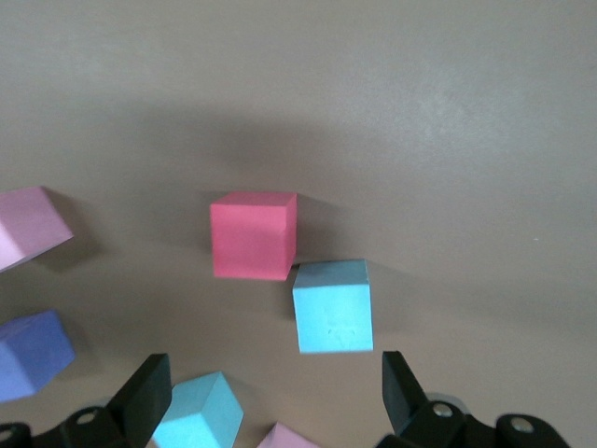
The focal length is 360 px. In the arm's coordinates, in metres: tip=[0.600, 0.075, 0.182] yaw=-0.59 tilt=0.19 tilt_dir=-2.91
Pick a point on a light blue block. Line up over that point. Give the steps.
Light blue block: pixel (330, 289)
Spot straight below the gripper: (312, 240)
Error right in the image ≈ 0.020 m
Error up in the image ≈ -0.024 m
Image right, in the arm's axes = (cos(yaw), sin(yaw)) = (cos(-0.59), sin(-0.59)) = (0.831, -0.556)
Image up, in the arm's axes = (-sin(yaw), cos(yaw)) = (0.556, 0.831)
Move = error right * image right + error up * image up = 0.020 * (0.831, -0.556) + (-0.024) * (0.556, 0.831) = (0.003, -0.031) m
New position = tip + move = (0.600, 0.075) + (0.003, -0.031) = (0.603, 0.044) m
Length of the move = sqrt(0.003^2 + (-0.031)^2) = 0.031 m
Lined up before the move (within 0.02 m)? 0.031 >= 0.02, so no
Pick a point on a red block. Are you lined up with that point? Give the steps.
Red block: pixel (254, 224)
Spot straight below the gripper: (312, 240)
Error right in the image ≈ -0.041 m
Error up in the image ≈ 0.029 m
Image right, in the arm's axes = (cos(yaw), sin(yaw)) = (cos(-0.59), sin(-0.59)) = (0.831, -0.556)
Image up, in the arm's axes = (-sin(yaw), cos(yaw)) = (0.556, 0.831)
Move = error right * image right + error up * image up = -0.041 * (0.831, -0.556) + 0.029 * (0.556, 0.831) = (-0.018, 0.047) m
New position = tip + move = (0.600, 0.075) + (-0.018, 0.047) = (0.582, 0.122) m
Length of the move = sqrt((-0.018)^2 + 0.047^2) = 0.050 m
Lined up (within 0.02 m)? 0.050 >= 0.02, so no
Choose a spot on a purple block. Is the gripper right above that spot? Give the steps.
Purple block: pixel (35, 350)
Spot straight below the gripper: (312, 240)
Error right in the image ≈ -0.279 m
Error up in the image ≈ -0.112 m
Image right, in the arm's axes = (cos(yaw), sin(yaw)) = (cos(-0.59), sin(-0.59)) = (0.831, -0.556)
Image up, in the arm's axes = (-sin(yaw), cos(yaw)) = (0.556, 0.831)
Move = error right * image right + error up * image up = -0.279 * (0.831, -0.556) + (-0.112) * (0.556, 0.831) = (-0.294, 0.062) m
New position = tip + move = (0.600, 0.075) + (-0.294, 0.062) = (0.306, 0.137) m
Length of the move = sqrt((-0.294)^2 + 0.062^2) = 0.300 m
Lined up (within 0.02 m)? 0.300 >= 0.02, so no
